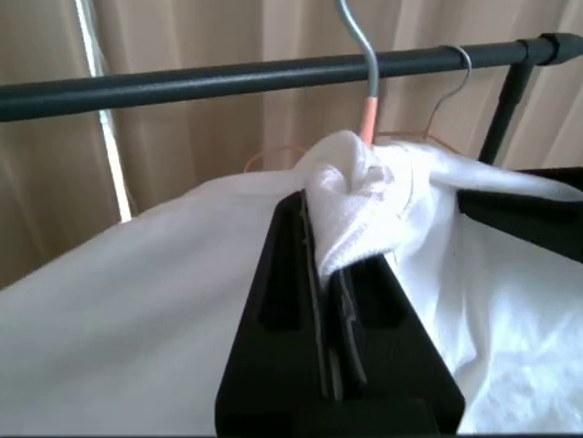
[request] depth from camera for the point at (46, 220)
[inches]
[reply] about 20.7 in
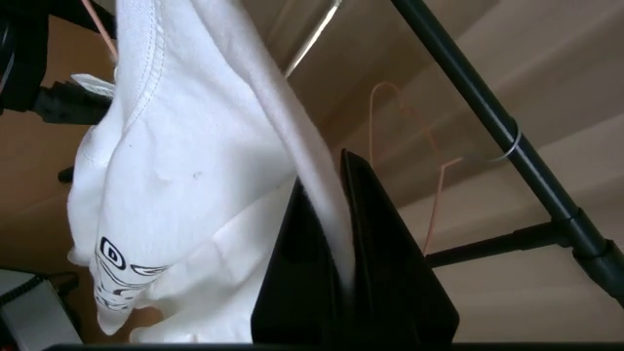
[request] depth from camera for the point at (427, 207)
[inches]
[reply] about 25.4 in
